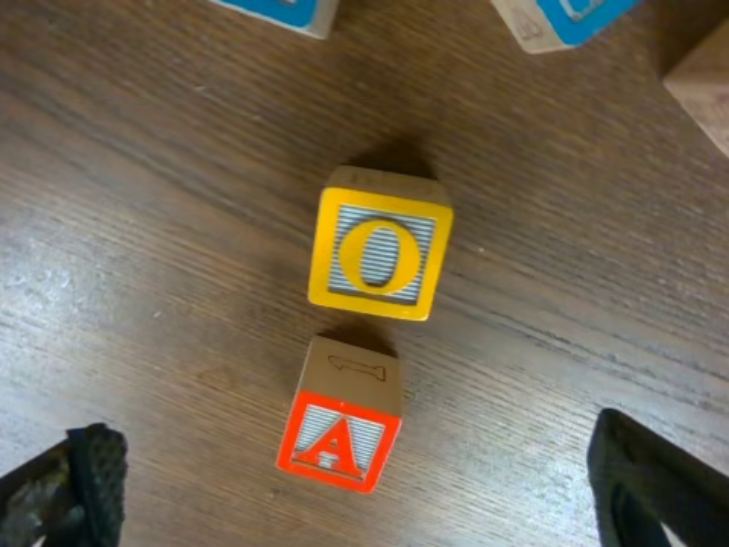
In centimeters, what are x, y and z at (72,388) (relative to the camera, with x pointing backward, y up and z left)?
(-17.6, -4.2, 10.8)

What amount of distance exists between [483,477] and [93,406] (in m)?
0.146

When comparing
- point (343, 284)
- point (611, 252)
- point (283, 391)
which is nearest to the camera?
point (343, 284)

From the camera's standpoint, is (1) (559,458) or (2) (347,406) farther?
(1) (559,458)

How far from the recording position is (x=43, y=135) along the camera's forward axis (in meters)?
0.143

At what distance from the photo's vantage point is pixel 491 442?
0.173m

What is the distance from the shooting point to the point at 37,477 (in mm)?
73

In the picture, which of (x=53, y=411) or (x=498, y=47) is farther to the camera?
(x=53, y=411)

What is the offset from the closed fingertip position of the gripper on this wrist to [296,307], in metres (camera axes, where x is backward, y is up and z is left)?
(-0.064, 0.023, 0.016)

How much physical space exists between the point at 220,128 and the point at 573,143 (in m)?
0.098

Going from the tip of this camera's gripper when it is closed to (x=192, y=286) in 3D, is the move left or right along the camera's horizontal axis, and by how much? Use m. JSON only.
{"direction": "left", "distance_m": 0.051}

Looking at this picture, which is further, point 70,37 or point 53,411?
point 53,411

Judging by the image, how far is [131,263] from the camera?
15.6cm

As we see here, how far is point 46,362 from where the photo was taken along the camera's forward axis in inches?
6.80

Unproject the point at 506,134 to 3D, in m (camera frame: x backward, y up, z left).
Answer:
(-0.135, 0.038, -0.038)

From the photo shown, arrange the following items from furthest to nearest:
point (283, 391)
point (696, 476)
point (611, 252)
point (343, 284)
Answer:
point (283, 391), point (611, 252), point (343, 284), point (696, 476)

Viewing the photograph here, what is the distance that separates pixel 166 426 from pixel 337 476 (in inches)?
2.93

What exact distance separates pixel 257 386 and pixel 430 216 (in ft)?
0.307

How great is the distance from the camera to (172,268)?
0.156 metres

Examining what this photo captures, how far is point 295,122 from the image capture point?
137 mm

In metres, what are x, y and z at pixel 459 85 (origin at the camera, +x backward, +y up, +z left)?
(-0.132, 0.050, -0.025)

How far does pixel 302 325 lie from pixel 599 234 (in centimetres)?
9.3

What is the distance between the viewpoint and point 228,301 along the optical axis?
0.159 m

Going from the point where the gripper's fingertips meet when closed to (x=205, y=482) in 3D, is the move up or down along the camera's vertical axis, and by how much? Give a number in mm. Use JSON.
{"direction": "down", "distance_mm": 48}

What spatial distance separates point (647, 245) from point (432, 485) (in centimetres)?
11.0

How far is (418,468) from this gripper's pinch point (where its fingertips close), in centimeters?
9.6

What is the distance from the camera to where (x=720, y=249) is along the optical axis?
0.472 ft
